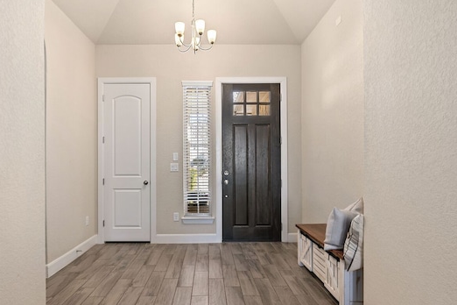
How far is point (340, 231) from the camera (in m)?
2.748
